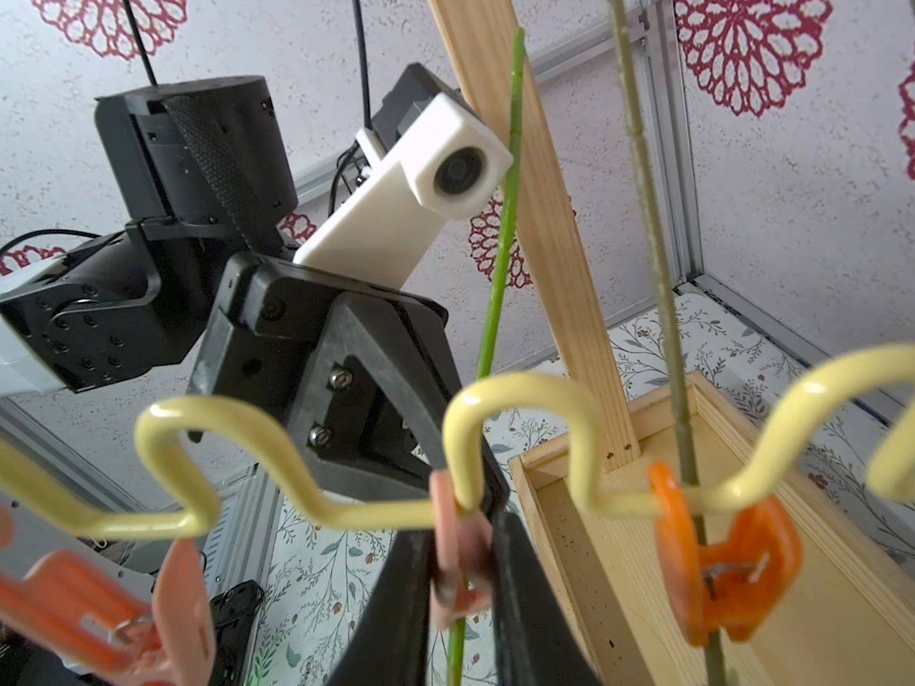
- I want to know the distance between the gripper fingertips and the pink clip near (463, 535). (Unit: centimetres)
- 1.8 centimetres away.
